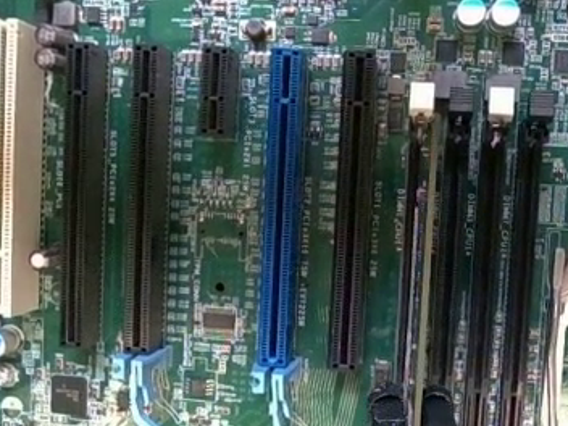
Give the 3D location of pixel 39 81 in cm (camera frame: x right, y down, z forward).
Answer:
(-7.2, -3.9, 20.0)

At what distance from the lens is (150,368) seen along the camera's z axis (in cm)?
19.0

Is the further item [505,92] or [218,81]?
[218,81]

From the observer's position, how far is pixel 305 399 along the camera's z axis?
19.0 cm

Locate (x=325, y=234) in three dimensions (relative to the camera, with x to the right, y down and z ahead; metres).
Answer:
(0.012, 0.006, 0.187)

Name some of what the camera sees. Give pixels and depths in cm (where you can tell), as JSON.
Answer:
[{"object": "white latch", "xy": [423, 96], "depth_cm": 16.3}, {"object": "ram", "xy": [425, 275]}]

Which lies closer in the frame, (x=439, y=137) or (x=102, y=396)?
(x=439, y=137)

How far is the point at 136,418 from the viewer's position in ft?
0.603

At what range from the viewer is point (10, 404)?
0.691 feet

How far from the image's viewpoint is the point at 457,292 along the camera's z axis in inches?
6.95

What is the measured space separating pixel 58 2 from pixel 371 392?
15.0 cm

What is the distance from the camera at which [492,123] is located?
164mm

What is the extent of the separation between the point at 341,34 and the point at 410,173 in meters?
0.045

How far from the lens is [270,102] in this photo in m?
0.181

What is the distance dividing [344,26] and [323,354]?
0.316 ft

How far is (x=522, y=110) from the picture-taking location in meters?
0.173

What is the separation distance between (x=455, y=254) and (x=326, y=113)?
0.181 feet
